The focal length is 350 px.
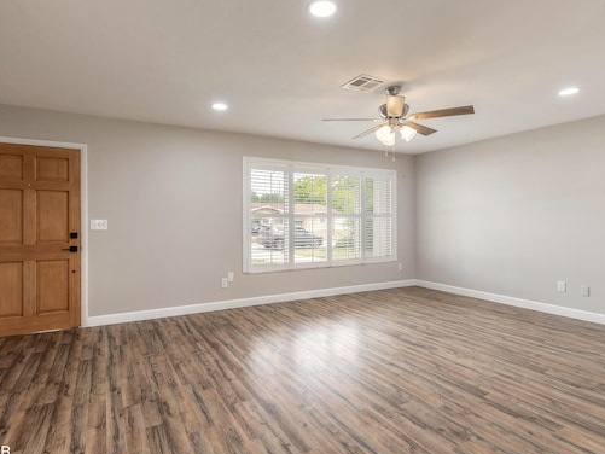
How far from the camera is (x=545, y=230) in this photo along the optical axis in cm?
494

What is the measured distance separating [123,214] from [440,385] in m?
3.99

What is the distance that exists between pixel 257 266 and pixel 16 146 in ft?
10.7

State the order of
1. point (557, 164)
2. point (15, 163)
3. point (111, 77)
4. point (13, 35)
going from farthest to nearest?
point (557, 164)
point (15, 163)
point (111, 77)
point (13, 35)

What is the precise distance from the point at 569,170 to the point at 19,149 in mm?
6754

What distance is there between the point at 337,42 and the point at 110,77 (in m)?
2.08

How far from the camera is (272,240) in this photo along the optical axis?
5475mm

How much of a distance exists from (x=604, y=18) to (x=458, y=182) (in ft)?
13.1

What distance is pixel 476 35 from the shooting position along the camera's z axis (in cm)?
243

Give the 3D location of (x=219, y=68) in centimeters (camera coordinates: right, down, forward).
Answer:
(-70, -134, 294)

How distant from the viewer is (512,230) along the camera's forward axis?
5.33m

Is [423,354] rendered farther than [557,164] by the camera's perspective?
No

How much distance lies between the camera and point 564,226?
474 centimetres

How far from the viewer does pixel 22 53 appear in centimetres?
267

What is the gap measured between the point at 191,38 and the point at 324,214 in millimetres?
3856

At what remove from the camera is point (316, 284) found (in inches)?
232

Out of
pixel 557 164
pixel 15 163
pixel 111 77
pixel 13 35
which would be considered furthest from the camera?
pixel 557 164

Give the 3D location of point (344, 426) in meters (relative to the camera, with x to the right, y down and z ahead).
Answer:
(0.26, 1.24, 2.24)

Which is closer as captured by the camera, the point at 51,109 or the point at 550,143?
the point at 51,109

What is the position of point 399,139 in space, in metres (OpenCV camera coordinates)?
(1.52, -1.38, 5.53)

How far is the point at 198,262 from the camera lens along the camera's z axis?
494cm

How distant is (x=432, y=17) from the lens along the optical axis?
220 centimetres

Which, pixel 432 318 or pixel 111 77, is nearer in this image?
pixel 111 77
